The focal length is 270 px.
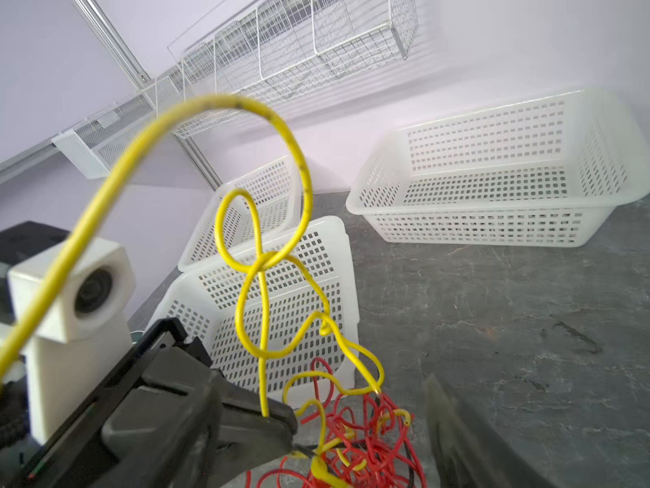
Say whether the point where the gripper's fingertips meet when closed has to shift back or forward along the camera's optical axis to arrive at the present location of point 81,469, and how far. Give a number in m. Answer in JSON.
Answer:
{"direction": "forward", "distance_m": 0.017}

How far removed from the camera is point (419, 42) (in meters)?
0.462

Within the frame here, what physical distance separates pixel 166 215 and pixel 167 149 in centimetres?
19.2

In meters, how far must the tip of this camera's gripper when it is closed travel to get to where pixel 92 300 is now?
0.100

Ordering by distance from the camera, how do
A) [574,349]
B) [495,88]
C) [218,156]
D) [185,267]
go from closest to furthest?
[574,349]
[495,88]
[185,267]
[218,156]

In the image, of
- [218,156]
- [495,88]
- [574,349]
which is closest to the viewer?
[574,349]

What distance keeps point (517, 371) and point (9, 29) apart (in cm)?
106.9

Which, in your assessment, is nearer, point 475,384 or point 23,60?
point 475,384

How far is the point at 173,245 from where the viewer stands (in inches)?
34.11

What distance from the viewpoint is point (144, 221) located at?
2.623 feet

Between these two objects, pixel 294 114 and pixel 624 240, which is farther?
pixel 294 114

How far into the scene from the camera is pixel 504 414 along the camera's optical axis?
0.280 metres

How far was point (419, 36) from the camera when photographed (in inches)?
17.99

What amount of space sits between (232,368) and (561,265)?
495mm

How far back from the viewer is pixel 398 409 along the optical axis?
306 mm

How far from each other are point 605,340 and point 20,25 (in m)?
1.128

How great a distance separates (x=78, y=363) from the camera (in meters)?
0.125

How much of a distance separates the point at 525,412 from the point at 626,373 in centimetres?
9.7

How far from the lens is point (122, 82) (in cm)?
73.0

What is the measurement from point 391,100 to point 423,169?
0.150 m

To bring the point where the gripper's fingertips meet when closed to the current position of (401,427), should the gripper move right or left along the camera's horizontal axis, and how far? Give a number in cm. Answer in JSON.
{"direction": "right", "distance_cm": 8.1}

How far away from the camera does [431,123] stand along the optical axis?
536 mm

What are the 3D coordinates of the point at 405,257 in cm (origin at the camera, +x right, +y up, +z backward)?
(13.7, -2.0, -46.9)

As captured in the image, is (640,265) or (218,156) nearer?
(640,265)

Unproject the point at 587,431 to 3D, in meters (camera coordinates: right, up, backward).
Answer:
(0.232, -0.155, -0.250)

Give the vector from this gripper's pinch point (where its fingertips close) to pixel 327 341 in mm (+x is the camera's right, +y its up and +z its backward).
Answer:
(6, -87, -314)

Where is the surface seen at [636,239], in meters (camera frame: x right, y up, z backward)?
(0.381, 0.006, -0.338)
